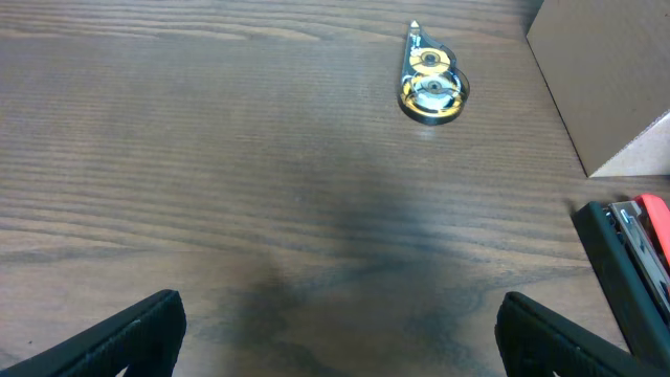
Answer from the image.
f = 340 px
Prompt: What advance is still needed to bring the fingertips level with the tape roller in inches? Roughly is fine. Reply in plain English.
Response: The tape roller is 6 inches ahead.

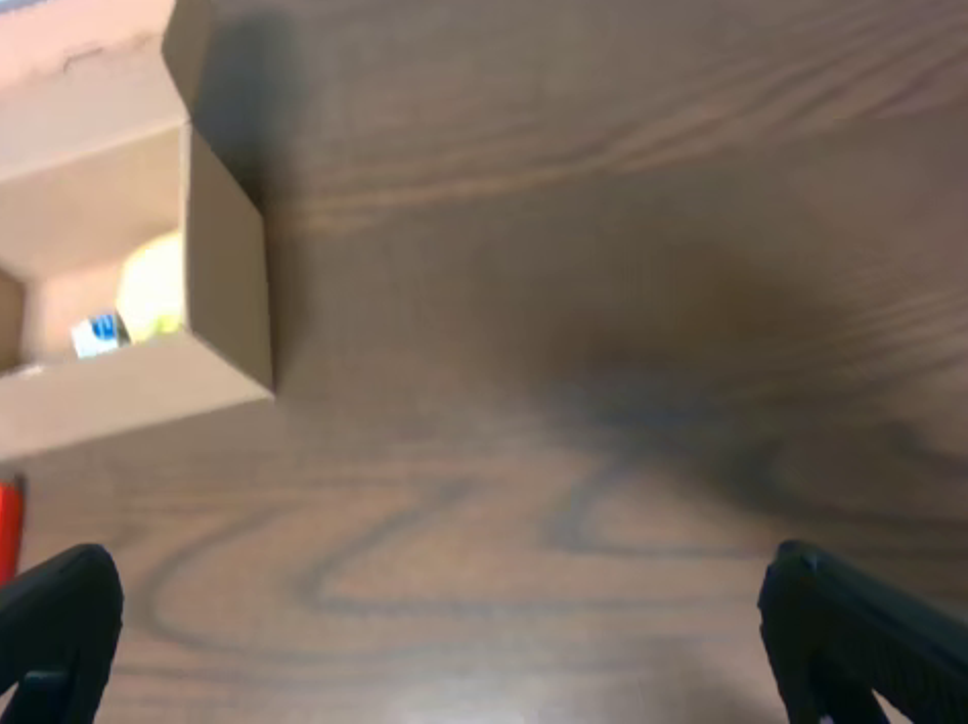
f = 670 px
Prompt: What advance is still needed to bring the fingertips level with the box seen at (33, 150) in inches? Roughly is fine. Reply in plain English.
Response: The box is 13 inches ahead.

